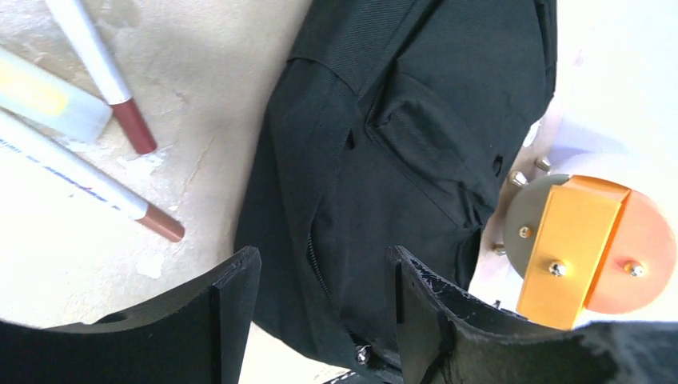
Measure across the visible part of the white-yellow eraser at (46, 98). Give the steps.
Physical size ≈ 2.3 cm
Edge pixels: (35, 121), (58, 77)
Size in pixels = √((58 − 35)² + (121 − 77)²) = 50 px
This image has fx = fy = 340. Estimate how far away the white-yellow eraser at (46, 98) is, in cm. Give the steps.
Depth = focal length × physical size / size in pixels = 340 × 2.3 / 50 = 15.6 cm
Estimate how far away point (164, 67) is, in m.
0.20
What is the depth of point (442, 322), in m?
0.07
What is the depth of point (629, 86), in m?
0.65
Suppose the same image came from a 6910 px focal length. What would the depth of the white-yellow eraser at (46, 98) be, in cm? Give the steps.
Depth = focal length × physical size / size in pixels = 6910 × 2.3 / 50 = 317.9 cm
